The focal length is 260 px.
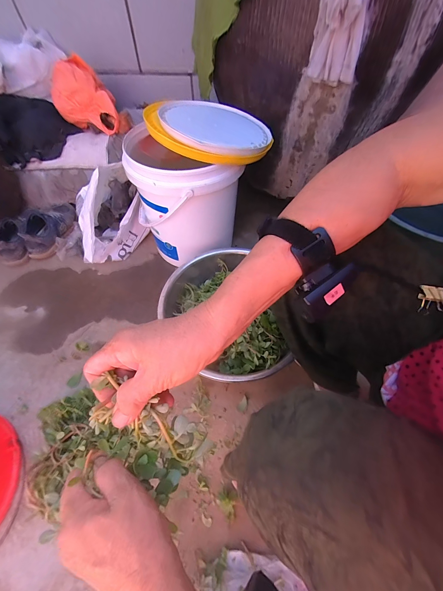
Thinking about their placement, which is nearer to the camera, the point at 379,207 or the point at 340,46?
the point at 379,207

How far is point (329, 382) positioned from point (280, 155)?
0.657 metres

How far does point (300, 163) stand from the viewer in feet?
2.674

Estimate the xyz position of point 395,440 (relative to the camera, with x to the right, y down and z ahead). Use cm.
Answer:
(10.9, 9.0, 16.4)

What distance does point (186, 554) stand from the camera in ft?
1.570

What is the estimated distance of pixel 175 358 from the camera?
0.209 m

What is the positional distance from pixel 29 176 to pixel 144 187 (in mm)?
640

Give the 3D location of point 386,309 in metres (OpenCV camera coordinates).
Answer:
(0.197, 0.016, 0.313)

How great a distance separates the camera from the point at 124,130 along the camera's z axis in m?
0.995

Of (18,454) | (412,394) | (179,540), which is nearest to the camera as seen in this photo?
(412,394)

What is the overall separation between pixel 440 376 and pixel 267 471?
0.222m

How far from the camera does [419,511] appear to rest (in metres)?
0.141

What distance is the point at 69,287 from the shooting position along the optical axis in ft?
2.594

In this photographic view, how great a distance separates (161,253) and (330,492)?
78.8 cm

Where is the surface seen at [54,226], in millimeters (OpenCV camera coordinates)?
(-553, -229, 869)

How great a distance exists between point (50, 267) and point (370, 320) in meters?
0.909

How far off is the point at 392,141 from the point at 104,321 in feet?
2.387

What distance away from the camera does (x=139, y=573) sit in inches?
7.09

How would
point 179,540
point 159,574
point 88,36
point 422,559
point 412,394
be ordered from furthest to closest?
1. point 88,36
2. point 179,540
3. point 412,394
4. point 159,574
5. point 422,559

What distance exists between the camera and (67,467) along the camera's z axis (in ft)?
1.586

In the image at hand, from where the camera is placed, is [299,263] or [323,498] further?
[299,263]

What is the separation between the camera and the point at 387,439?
0.160m
